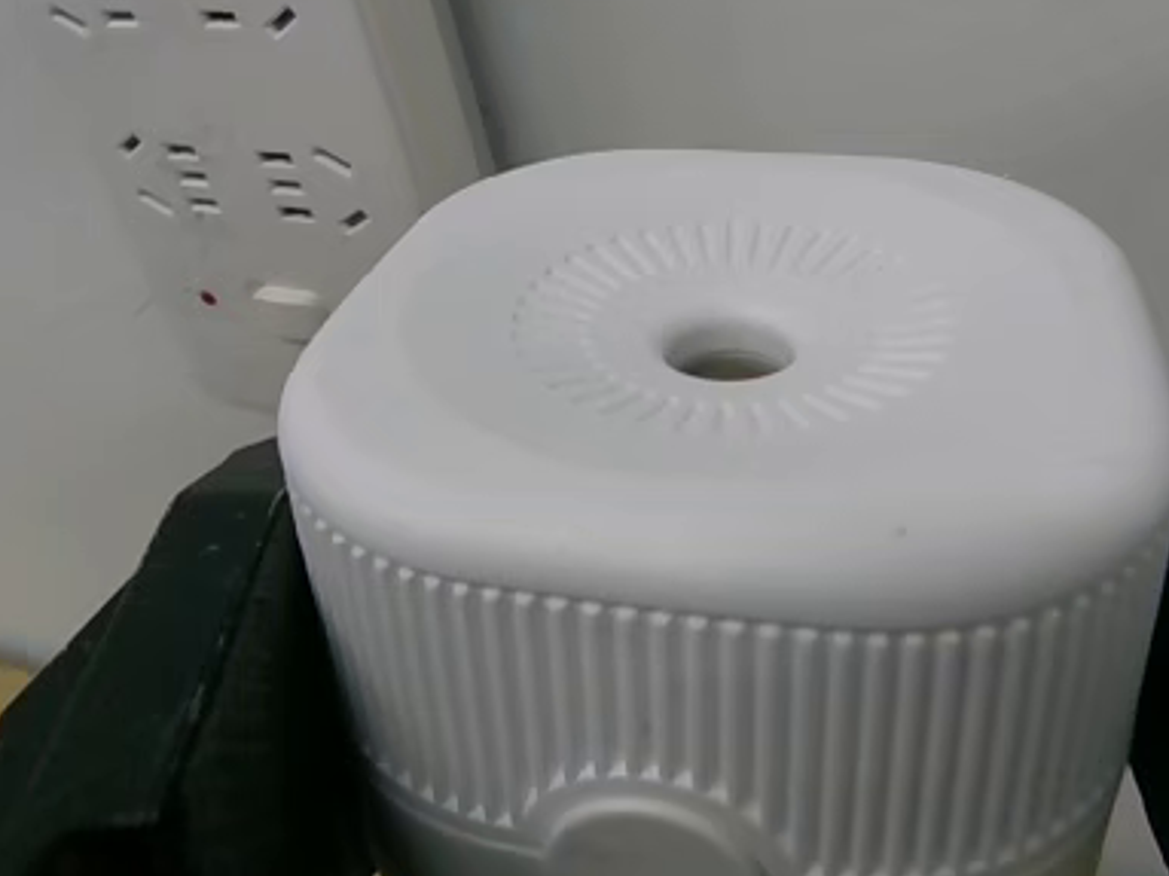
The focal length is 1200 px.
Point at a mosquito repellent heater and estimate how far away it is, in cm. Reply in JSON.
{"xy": [731, 489], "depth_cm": 6.3}
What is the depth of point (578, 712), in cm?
6.5
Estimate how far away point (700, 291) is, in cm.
8.7
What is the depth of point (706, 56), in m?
0.21
